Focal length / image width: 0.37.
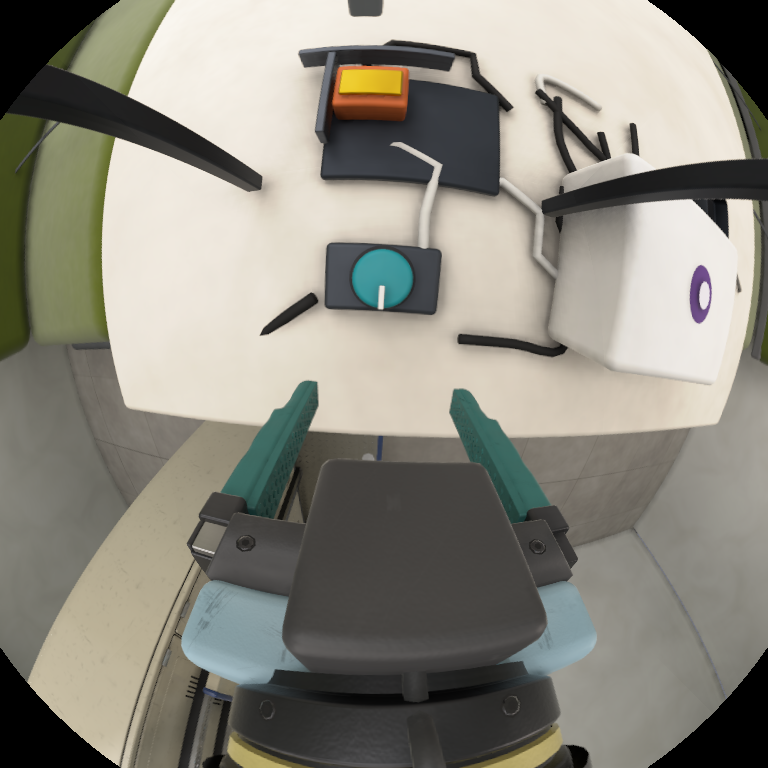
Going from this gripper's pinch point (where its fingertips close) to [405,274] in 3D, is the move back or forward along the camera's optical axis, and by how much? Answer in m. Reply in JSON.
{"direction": "forward", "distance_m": 0.029}

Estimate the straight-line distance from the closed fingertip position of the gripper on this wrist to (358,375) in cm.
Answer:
11.1

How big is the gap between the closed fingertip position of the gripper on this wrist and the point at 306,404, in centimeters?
5.0

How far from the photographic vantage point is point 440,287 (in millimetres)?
242

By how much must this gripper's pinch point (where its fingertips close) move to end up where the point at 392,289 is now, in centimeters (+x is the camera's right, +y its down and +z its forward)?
(0.6, -7.9, 3.3)

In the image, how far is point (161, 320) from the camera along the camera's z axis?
24.6 centimetres

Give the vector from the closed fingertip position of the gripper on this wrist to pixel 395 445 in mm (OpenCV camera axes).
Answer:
(49, 259, 1030)

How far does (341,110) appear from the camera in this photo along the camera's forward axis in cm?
14.9

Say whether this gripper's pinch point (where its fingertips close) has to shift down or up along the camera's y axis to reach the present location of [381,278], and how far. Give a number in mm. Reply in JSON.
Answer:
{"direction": "up", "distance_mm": 86}

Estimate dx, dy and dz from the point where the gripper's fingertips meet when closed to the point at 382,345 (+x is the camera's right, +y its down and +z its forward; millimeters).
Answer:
(-2, -44, 95)

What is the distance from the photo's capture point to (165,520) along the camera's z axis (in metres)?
0.408

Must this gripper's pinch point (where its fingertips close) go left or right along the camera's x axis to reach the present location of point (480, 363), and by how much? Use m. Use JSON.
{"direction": "right", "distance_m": 0.097}

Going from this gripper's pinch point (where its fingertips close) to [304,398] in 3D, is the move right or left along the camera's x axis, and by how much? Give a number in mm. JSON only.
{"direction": "left", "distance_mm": 42}

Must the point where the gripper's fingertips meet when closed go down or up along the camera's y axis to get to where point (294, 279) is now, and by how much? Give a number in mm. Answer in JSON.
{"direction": "up", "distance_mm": 104}

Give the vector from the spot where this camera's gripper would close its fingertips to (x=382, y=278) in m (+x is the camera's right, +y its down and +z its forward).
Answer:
(-0.002, -0.086, 0.030)

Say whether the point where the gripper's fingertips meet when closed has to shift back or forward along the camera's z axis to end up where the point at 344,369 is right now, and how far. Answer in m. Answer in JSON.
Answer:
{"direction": "forward", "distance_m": 0.105}

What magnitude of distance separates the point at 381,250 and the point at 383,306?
4.3 centimetres

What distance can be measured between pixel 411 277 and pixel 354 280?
43 mm

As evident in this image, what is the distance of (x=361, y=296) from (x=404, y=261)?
4.2 cm

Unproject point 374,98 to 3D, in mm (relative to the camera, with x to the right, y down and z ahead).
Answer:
(-7, -224, 138)
